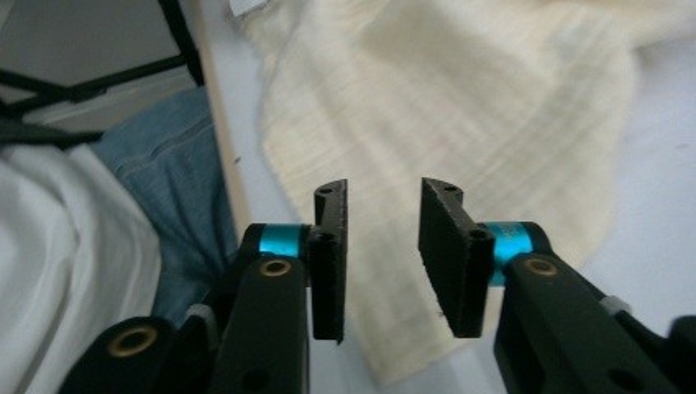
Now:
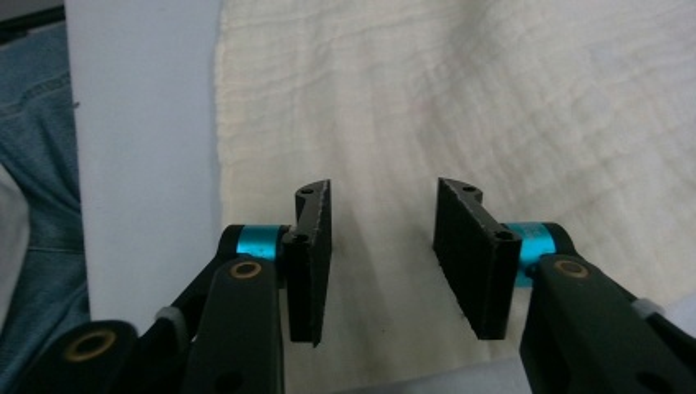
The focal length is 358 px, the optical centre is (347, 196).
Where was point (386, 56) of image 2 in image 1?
[481, 124]
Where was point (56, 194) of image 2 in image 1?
[175, 228]
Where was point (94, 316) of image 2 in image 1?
hidden
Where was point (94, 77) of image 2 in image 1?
[248, 139]
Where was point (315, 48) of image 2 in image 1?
[423, 117]
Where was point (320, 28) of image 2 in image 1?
[424, 102]
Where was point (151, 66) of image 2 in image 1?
[292, 131]
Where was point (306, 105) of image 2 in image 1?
[421, 163]
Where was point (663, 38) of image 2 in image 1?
out of view
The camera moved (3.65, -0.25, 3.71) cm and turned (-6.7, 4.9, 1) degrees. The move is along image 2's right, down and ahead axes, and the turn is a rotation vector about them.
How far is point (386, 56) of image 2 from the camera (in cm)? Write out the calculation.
Match in image 1: (481, 124)
Lens distortion: small
With the camera's turn undone = (481, 124) rotated by (6.7, -4.9, -1) degrees = (449, 80)
Parallax in x = 449 - 386 = 63 px
Pixels from centre = 449 - 347 = 102 px
Depth = (focal length × move right - pixels from centre × move ahead) / parallax = (358 × 3.65 - 102 × 3.71) / 63 = (1306.7 - 378.42) / 63 = 928.28 / 63 = 14.7 cm
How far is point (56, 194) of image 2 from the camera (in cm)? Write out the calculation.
Match in image 1: (175, 228)
Lens distortion: small
With the camera's turn undone = (175, 228) rotated by (6.7, -4.9, -1) degrees = (137, 190)
Parallax in x = 137 - 56 = 81 px
Pixels from centre = 137 - 347 = -210 px
Depth = (focal length × move right - pixels from centre × move ahead) / parallax = (358 × 3.65 - (-210) × 3.71) / 81 = (1306.7 - (-779.1)) / 81 = 2085.8 / 81 = 25.8 cm
